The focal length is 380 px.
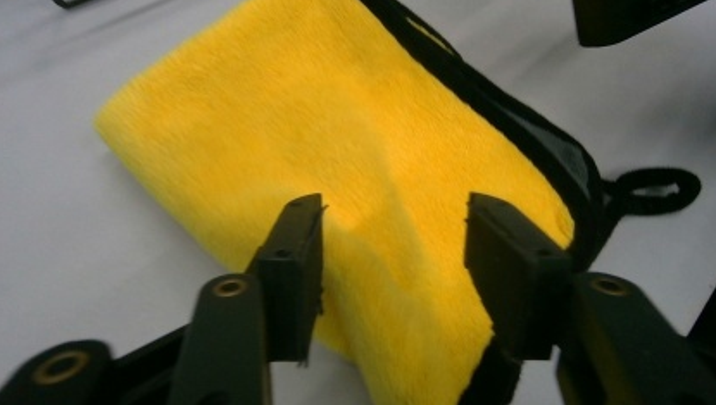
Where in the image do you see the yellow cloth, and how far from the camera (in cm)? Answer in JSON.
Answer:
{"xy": [335, 124], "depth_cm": 17.1}

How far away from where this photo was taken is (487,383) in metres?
0.130

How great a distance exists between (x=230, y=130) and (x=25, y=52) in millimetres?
134

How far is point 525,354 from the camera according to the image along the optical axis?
0.243 feet

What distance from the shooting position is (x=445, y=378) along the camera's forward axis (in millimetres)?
119

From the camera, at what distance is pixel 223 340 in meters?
0.054

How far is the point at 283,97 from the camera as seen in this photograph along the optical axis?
0.571ft

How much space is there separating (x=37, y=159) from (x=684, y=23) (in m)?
0.399

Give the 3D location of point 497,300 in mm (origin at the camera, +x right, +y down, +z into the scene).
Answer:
(31, 22, 82)

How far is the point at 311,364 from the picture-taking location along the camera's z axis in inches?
5.60

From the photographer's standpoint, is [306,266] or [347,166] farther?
[347,166]

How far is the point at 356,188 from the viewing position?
0.526ft

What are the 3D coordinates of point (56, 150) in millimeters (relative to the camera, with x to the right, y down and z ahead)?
(-142, -24, 173)

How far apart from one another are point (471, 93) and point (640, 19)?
2.91 inches

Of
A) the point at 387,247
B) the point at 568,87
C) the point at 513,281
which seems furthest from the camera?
the point at 568,87

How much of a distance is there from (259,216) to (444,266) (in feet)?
0.244

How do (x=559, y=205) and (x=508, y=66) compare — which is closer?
(x=559, y=205)

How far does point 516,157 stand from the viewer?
0.596 feet
